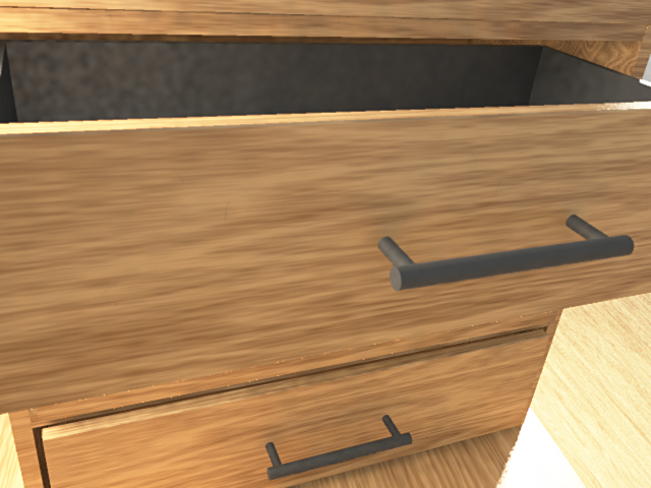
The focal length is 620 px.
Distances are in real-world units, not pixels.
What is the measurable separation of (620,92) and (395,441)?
358 millimetres

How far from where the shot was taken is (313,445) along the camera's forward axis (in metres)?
0.58

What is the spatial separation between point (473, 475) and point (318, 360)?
0.24 m

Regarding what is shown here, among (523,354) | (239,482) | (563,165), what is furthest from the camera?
(523,354)

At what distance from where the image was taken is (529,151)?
309mm

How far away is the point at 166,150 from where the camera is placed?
9.41 inches

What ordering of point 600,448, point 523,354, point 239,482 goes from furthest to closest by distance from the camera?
point 600,448
point 523,354
point 239,482

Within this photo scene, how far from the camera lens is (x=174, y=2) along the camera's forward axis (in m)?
0.35

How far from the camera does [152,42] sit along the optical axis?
0.46m

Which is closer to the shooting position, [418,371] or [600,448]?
[418,371]

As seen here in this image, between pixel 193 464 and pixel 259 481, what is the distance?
0.07m

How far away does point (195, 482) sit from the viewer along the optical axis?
0.54 m

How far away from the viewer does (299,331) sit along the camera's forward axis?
31.0 centimetres

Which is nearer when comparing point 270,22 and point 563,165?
point 563,165

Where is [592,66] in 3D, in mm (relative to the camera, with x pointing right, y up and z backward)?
(228, 152, -532)

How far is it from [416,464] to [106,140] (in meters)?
0.53

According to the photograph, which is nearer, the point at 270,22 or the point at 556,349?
the point at 270,22

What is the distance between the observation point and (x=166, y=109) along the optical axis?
1.574 ft

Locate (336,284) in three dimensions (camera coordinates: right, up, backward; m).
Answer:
(0.005, -0.020, -0.304)

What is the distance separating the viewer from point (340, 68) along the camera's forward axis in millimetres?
518

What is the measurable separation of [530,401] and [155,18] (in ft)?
1.85

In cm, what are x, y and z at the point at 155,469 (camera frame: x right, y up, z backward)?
(-14.2, -18.7, -51.7)

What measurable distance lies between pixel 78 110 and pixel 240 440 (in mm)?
301
